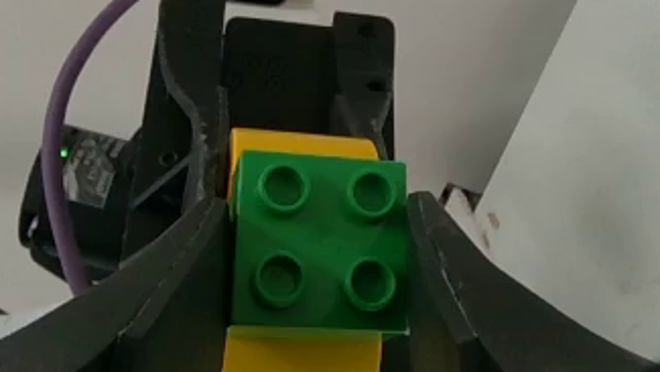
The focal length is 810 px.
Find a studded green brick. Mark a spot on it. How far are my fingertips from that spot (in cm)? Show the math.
Where the fingertips would meet: pixel (320, 209), depth ≈ 14.9 cm
Studded green brick: pixel (319, 257), depth ≈ 14.1 cm
Forward = object depth − fingertip depth = 14.1 − 14.9 = -0.8 cm
Right of the fingertips ≈ 0.0 cm
Down from the fingertips ≈ 0.7 cm
Straight-line distance = √(forward² + right² + down²) = √((-0.8)² + 0.0² + 0.7²) = 1.1 cm
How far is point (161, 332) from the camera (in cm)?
8.9
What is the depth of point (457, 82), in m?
0.744
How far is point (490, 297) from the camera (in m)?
0.093
